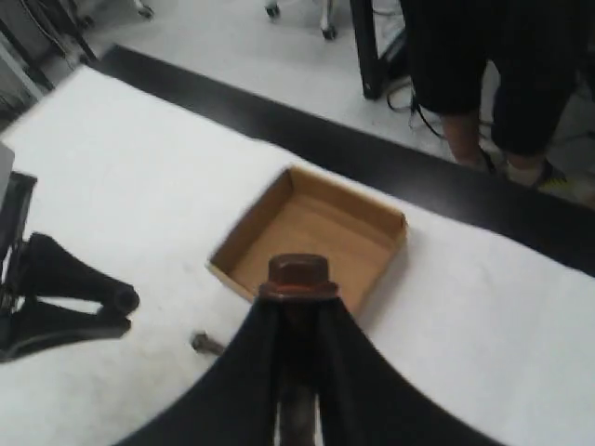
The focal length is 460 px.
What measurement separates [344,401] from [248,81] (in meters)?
1.81

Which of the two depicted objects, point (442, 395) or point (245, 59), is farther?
point (245, 59)

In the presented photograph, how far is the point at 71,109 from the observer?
2.250 ft

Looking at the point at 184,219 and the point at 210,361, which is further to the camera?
the point at 184,219

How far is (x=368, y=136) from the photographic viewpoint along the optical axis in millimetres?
563

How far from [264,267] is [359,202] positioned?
121 millimetres

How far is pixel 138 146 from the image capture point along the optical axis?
2.031 feet

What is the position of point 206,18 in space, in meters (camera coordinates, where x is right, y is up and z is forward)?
(-0.418, 0.839, 2.095)

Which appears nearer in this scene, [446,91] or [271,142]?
[271,142]

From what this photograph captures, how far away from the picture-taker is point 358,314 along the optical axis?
17.05 inches

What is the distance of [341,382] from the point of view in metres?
0.08

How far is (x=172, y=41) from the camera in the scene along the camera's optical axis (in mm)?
2039

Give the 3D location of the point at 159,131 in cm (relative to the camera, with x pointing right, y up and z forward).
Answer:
(-19.1, 9.7, 62.9)

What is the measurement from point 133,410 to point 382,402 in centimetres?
42.2

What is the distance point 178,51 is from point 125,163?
1543 millimetres

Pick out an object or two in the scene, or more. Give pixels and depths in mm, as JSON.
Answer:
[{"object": "rusty bolt", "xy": [297, 271], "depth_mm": 107}]

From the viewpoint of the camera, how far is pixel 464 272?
44.2 cm

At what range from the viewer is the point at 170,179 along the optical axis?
0.57m
